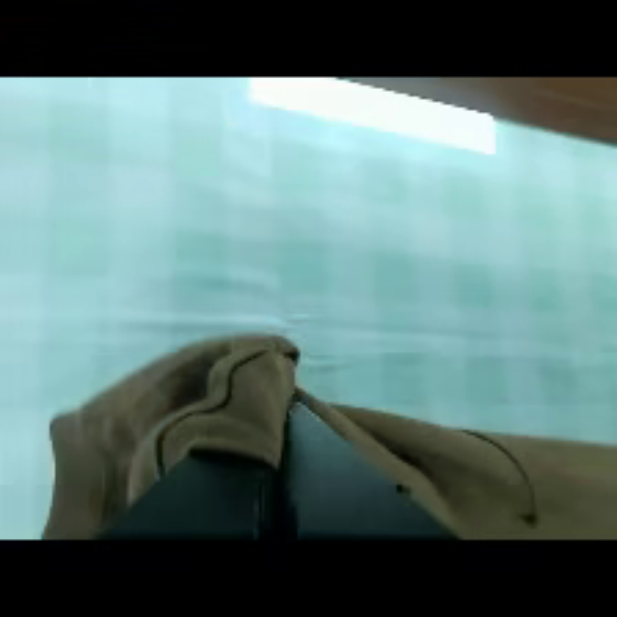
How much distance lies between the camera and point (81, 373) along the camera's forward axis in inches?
15.50

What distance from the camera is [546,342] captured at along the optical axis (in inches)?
21.78

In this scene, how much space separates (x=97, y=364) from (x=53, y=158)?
133 millimetres

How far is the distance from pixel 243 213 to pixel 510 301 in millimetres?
239

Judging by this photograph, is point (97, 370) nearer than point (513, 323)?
Yes

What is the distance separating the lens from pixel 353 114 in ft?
1.70

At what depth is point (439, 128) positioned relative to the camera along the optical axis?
55.3 cm

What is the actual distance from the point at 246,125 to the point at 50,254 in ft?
0.56

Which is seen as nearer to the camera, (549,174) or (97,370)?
(97,370)

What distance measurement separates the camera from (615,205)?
62.2 centimetres

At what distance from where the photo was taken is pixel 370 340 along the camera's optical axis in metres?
0.48

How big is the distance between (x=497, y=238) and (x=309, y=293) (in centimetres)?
18.7

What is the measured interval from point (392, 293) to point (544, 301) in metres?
0.15

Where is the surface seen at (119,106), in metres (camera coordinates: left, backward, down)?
(0.112, -0.440, -0.142)

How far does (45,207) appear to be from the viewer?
1.332 ft

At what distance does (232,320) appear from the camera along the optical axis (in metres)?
0.44

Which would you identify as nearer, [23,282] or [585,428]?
[23,282]

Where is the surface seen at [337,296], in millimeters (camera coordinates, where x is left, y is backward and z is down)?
(-36, -480, -17)

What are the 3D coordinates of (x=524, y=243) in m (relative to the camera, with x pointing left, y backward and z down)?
(-0.203, -0.566, -0.065)

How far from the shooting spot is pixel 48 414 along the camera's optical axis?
0.38 m

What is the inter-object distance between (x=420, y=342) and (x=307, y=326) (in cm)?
9.5
